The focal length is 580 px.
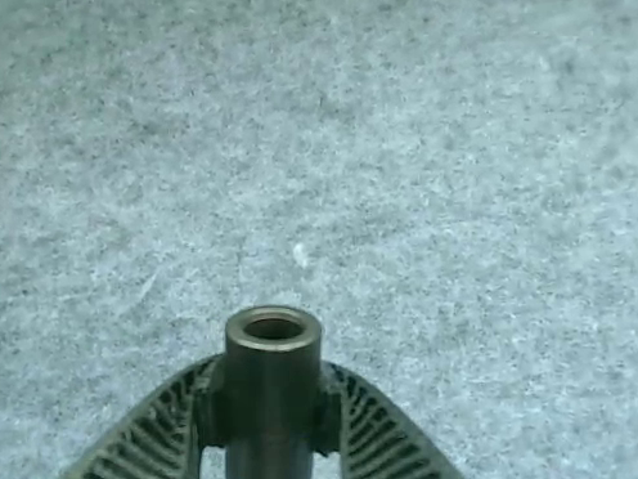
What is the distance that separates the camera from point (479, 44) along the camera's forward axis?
238 millimetres

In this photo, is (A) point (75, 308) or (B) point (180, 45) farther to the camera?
(B) point (180, 45)

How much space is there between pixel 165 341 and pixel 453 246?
104 millimetres

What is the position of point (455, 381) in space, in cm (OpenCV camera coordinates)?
(4.4, 4.6, 18.6)

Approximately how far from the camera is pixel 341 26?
24.3 centimetres

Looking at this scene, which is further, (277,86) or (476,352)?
(277,86)

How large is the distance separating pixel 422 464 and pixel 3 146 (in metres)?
0.205

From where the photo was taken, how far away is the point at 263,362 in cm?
10.3

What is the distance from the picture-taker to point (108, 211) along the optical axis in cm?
21.2

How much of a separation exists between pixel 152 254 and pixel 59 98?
8.0 cm

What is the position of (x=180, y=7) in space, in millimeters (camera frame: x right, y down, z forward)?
(-59, -98, 249)

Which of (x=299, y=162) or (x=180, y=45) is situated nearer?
(x=299, y=162)

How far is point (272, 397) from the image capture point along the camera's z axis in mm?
106

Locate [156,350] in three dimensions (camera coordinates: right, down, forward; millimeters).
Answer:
(-54, 37, 191)

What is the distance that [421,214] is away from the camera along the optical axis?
21.0 cm

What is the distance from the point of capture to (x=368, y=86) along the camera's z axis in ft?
0.759

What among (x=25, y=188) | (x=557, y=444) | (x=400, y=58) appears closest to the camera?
(x=557, y=444)

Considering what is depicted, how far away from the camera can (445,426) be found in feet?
0.593

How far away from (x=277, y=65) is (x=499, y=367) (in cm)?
14.3

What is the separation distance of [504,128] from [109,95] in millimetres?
154

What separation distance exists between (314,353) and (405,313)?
9.3cm

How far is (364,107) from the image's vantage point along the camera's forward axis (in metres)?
0.228

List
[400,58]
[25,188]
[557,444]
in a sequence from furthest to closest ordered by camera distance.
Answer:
[400,58], [25,188], [557,444]
